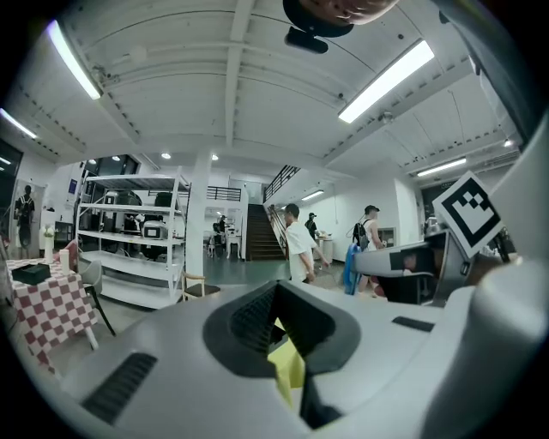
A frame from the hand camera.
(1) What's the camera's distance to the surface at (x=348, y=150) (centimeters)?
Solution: 194.4 cm
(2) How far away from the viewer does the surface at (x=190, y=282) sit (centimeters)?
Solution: 162.1 cm
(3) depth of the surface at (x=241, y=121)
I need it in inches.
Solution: 65.6 in
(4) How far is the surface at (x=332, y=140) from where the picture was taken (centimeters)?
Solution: 198.1 cm
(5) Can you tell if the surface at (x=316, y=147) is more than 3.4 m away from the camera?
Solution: Nope
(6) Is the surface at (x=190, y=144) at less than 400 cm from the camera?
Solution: Yep
